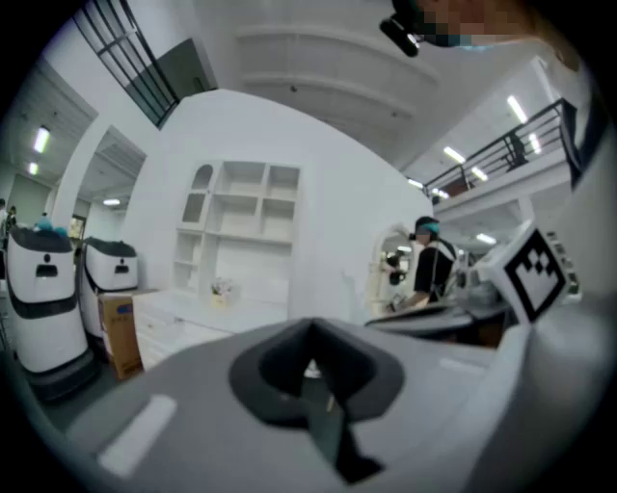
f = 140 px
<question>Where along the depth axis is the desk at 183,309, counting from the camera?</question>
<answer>0.65 m</answer>
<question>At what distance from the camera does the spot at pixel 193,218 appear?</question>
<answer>0.96 m</answer>
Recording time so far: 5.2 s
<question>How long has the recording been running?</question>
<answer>The recording has been running for 5.2 s.</answer>
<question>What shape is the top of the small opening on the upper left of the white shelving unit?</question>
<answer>Rounded arch</answer>
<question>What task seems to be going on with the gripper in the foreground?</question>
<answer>No clear task can be made out, as the gripper isn't plainly holding or handling anything.</answer>
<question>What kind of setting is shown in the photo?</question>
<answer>It is a large indoor space with white walls, a high ceiling and a railed upper level.</answer>
